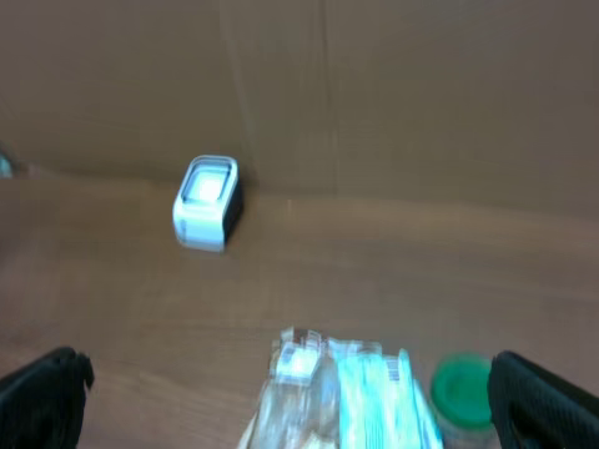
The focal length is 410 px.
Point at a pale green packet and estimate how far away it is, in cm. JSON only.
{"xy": [387, 422], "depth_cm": 37.4}
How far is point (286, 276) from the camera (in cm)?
59.9
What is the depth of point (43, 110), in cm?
80.5
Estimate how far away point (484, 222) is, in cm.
62.5
